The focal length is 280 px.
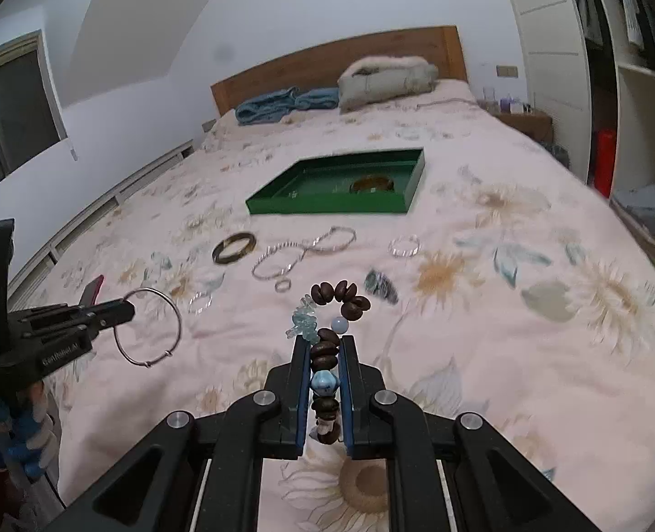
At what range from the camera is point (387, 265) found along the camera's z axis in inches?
12.09

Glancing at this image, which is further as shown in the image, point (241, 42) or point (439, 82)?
point (241, 42)

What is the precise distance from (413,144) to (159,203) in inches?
34.73

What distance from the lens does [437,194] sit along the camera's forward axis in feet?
1.314

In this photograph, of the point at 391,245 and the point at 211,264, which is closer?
the point at 391,245

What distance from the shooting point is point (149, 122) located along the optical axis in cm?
173.7

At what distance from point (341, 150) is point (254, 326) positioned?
0.599 metres

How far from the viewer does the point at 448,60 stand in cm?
131.9

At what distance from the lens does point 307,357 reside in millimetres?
103

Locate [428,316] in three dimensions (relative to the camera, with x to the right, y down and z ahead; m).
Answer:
(0.090, 0.044, 0.237)

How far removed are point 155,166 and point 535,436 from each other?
2.496 metres

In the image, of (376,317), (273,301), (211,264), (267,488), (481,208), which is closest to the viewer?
(267,488)

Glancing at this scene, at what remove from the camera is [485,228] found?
0.305 meters

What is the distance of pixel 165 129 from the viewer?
1909 millimetres

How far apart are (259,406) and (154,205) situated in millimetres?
1065

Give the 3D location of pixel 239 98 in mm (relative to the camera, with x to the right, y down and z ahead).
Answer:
(-680, -1313, 1831)

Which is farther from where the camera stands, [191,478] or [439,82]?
[439,82]

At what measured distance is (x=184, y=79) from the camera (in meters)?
1.811

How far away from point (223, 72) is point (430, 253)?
230.0 centimetres

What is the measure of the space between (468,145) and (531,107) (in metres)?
1.400

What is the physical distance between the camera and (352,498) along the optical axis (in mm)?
139

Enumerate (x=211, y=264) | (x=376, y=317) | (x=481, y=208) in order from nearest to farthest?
(x=376, y=317)
(x=481, y=208)
(x=211, y=264)

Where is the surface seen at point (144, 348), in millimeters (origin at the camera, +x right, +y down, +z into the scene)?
(-238, 108, 299)
